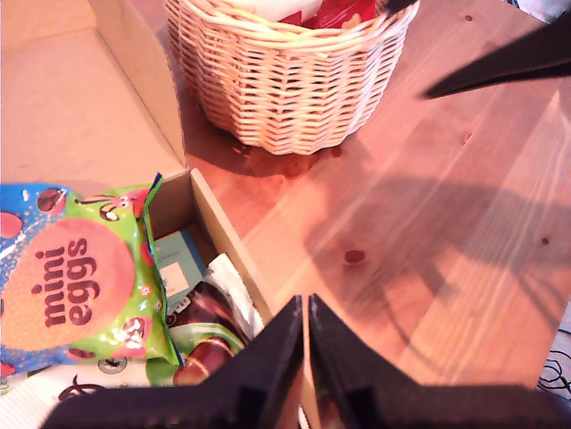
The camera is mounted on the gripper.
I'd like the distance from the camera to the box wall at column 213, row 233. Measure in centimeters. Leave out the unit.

26.6

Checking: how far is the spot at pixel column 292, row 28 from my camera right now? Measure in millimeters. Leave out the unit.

241

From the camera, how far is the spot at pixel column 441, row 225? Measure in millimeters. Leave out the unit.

334

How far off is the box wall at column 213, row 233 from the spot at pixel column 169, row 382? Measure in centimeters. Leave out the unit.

9.3

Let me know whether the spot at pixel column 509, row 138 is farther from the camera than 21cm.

yes

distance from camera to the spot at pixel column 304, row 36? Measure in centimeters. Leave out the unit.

24.2

